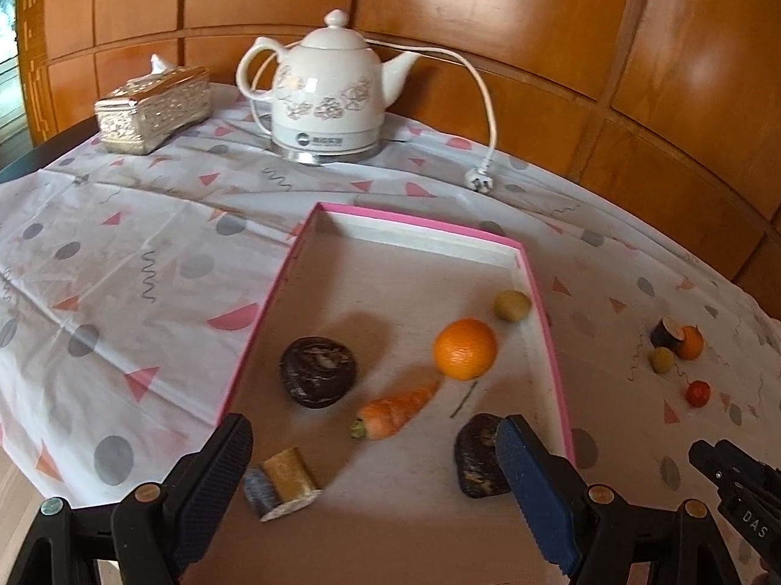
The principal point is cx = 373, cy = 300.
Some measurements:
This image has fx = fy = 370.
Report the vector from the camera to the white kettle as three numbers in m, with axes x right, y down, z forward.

(-0.047, -0.255, 0.362)

